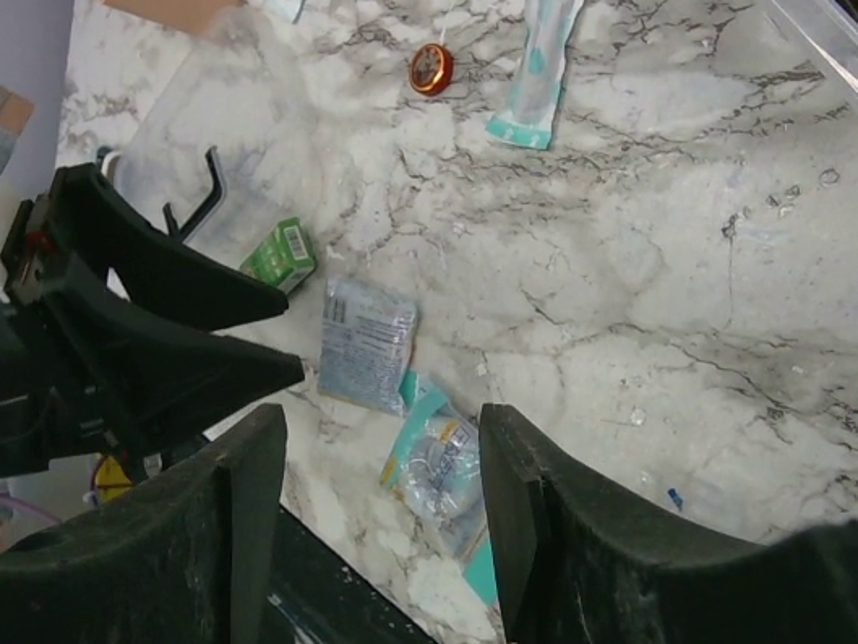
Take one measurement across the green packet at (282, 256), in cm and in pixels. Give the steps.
Actual size ≈ 3.6 cm
Edges: (264, 240), (306, 276)
Size in pixels = √((306 - 264)² + (276 - 240)²) = 55 px
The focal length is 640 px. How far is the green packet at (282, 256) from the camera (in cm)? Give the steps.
Distance from the camera = focal length × actual size / size in pixels = 640 × 3.6 / 55 = 41.9 cm
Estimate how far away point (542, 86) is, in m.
0.290
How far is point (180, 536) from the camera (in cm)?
7.8
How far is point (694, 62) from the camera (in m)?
0.252
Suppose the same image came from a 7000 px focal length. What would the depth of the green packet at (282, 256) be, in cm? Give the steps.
Distance from the camera = focal length × actual size / size in pixels = 7000 × 3.6 / 55 = 458.2 cm
